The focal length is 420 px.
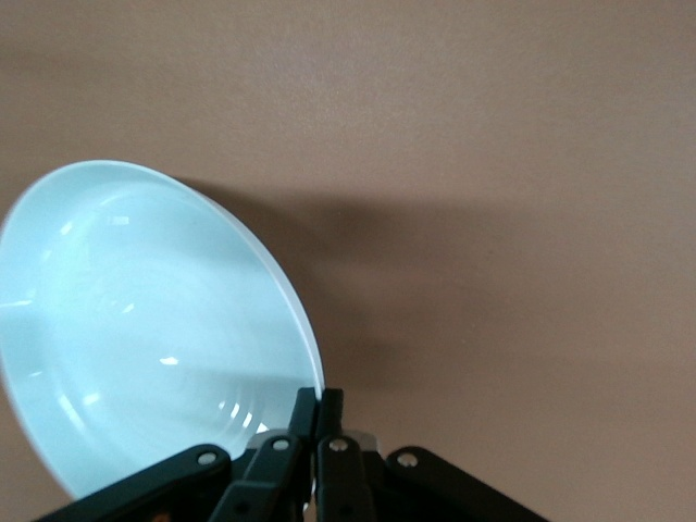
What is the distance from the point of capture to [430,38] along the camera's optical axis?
190 mm

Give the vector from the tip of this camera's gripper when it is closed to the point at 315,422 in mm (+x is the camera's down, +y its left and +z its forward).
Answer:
(-8, 0, -28)

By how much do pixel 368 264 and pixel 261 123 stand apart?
0.086 metres

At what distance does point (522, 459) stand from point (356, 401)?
0.347 feet

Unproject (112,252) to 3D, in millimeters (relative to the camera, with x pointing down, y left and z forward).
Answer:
(-5, 109, 191)

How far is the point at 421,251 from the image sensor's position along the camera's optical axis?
214 millimetres

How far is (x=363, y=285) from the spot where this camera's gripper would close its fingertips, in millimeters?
75

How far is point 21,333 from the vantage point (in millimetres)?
199

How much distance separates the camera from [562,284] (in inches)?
8.63

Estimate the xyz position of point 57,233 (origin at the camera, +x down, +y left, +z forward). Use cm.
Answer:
(-1.3, 13.1, 18.6)

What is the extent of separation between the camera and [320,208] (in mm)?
208

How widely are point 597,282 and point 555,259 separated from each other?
27 mm

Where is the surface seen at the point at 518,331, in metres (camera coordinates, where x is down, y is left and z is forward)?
(0.037, -0.090, 0.225)

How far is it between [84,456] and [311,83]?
8.30 inches

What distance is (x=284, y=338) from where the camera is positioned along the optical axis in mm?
181

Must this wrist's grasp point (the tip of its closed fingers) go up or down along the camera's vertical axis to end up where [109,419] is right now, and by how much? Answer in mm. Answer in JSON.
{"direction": "down", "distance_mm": 19}

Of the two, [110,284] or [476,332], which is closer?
[110,284]

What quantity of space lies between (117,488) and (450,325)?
167 mm

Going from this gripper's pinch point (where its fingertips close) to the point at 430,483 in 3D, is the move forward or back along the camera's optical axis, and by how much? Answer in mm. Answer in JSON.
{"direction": "back", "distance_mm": 63}

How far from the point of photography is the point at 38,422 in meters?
0.201

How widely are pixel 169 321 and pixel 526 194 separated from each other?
0.604 feet

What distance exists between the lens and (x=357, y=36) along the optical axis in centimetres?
19.0

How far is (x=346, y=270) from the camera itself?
21.6 centimetres

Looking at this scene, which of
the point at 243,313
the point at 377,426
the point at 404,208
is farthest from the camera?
the point at 377,426

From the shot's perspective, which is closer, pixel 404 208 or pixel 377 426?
pixel 404 208

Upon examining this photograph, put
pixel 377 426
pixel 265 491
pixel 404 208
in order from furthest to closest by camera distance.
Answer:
pixel 377 426 > pixel 404 208 > pixel 265 491

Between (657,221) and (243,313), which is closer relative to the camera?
(243,313)
